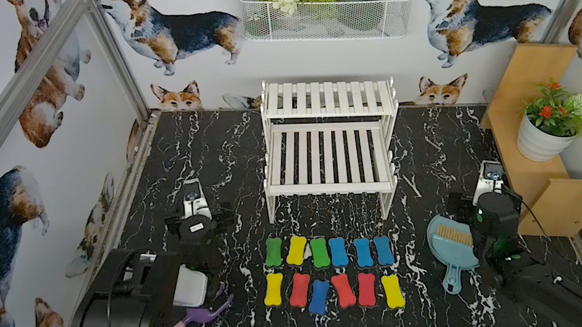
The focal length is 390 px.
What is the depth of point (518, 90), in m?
1.08
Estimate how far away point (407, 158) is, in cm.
112.1
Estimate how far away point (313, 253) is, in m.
0.93
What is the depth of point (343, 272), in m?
0.91
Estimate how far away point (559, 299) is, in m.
0.54
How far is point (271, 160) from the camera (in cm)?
94.3
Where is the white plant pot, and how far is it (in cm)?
(537, 144), 96.3 cm
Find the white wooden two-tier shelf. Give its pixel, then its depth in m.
(333, 139), 0.997 m
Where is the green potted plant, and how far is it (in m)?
(551, 108), 0.913 m
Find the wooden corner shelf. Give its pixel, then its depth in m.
(547, 203), 0.852 m
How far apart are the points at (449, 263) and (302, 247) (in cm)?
33.9
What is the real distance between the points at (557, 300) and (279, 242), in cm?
57.4
